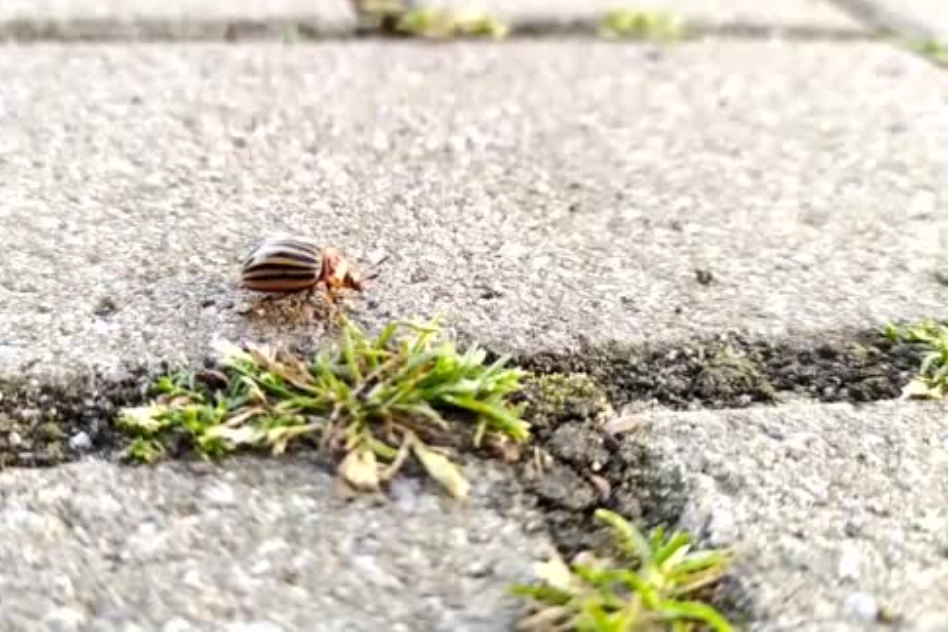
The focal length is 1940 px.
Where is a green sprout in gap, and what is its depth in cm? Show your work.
Location: (342, 406)
Opposite edges: (123, 410), (517, 406)
Size in pixels = sqrt((517 - 123)**2 + (410 - 406)**2) = 394 px
Actual size ~ 3.4 cm
Distance = focal length * actual size / size in pixels = 1940 * 3.4 / 394 = 16.7 cm
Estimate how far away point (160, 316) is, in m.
0.180
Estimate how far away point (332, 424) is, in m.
0.165
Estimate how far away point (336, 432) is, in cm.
16.4
